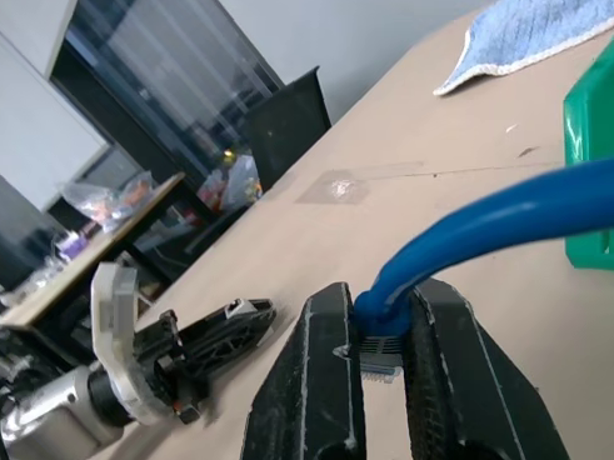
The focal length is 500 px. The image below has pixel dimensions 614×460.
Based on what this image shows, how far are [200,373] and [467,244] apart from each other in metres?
0.335

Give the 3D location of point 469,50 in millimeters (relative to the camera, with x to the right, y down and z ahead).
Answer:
(168, -185, 503)

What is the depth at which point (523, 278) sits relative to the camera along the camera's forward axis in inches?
8.88

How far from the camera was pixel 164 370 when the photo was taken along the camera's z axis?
348 millimetres

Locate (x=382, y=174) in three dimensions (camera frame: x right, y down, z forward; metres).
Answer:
(0.071, -0.052, 0.463)

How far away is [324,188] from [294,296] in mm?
192

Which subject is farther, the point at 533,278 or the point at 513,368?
the point at 533,278

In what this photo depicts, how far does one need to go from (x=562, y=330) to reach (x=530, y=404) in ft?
0.487

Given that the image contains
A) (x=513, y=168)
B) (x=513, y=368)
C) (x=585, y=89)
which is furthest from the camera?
(x=513, y=168)

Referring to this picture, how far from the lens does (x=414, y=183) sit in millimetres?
397

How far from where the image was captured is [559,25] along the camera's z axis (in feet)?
1.358

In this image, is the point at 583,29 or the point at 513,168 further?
the point at 583,29

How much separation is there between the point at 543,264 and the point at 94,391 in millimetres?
296

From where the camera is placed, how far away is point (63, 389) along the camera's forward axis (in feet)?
1.119

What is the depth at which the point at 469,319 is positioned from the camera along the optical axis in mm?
74

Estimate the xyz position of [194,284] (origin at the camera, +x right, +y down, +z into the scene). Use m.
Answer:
(-0.137, 0.067, 0.609)

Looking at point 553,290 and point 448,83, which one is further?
point 448,83

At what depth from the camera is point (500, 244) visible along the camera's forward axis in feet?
0.186

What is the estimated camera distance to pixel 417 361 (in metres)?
0.072

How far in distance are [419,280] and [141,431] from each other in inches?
15.32

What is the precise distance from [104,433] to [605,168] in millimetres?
375

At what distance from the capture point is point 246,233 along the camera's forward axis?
2.061 ft

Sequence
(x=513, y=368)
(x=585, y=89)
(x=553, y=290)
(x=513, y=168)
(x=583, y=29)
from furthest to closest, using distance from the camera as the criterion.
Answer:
(x=583, y=29), (x=513, y=168), (x=553, y=290), (x=585, y=89), (x=513, y=368)
